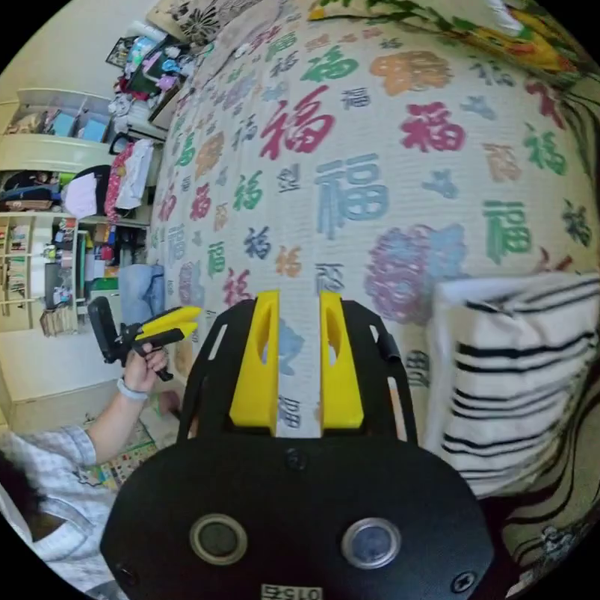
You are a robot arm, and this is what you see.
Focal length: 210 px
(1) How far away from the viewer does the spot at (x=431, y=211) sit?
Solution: Roughly 28.7 cm.
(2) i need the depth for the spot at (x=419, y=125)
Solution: Roughly 27.1 cm.
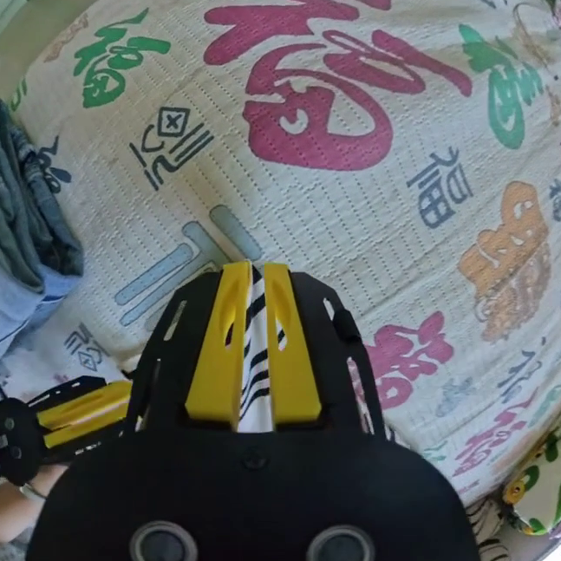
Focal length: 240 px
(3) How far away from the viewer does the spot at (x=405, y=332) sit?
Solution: Roughly 26.2 cm.
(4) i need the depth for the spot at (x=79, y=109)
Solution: Roughly 18.1 cm.
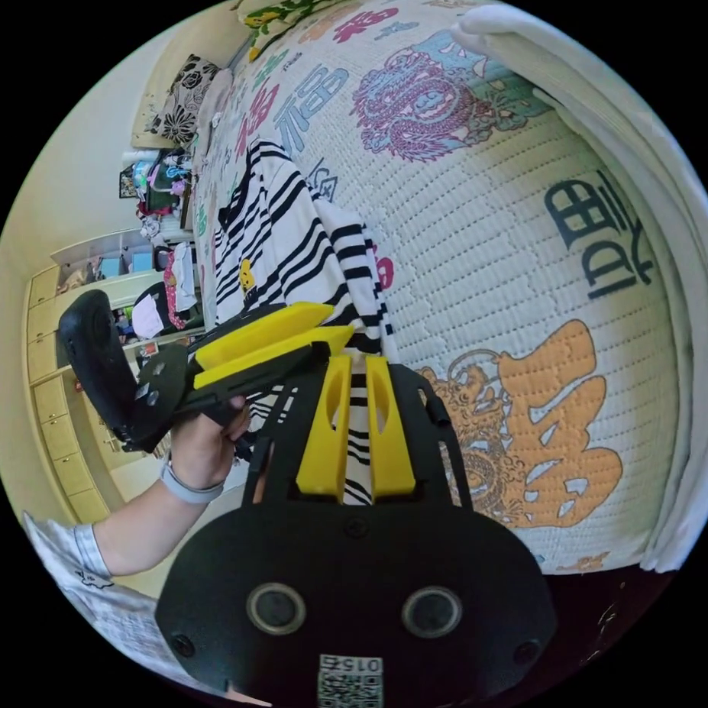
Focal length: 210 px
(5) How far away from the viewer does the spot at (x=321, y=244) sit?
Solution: Roughly 19.1 cm.
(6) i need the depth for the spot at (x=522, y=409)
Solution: Roughly 11.2 cm.
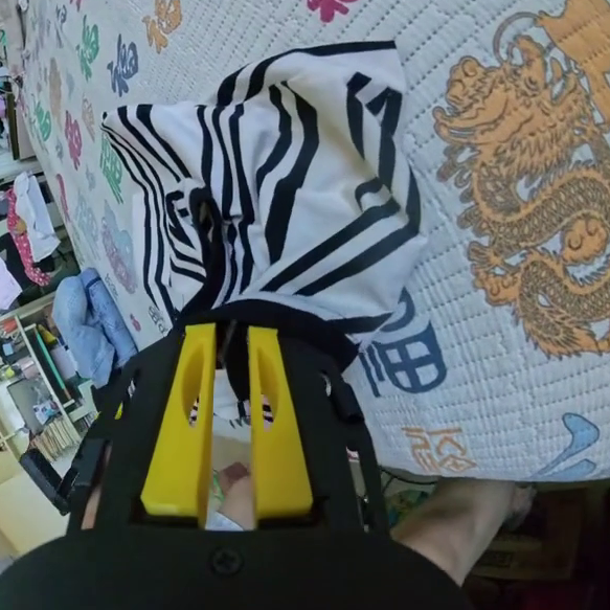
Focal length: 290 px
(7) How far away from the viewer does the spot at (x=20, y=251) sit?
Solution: Roughly 124.0 cm.
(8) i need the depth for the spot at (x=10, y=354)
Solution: Roughly 166.0 cm.
